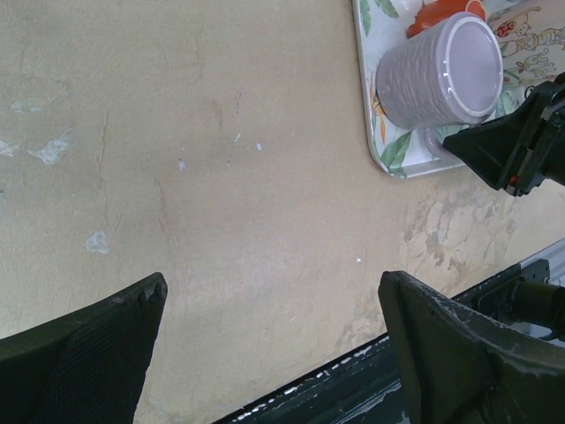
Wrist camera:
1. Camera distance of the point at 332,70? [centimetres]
37.5 centimetres
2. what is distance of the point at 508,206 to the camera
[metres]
0.552 metres
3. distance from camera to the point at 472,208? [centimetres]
50.6 centimetres
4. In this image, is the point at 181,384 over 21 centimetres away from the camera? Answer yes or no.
yes
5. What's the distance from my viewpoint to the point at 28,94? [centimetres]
25.6 centimetres
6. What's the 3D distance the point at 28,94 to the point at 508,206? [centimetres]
59.2 centimetres
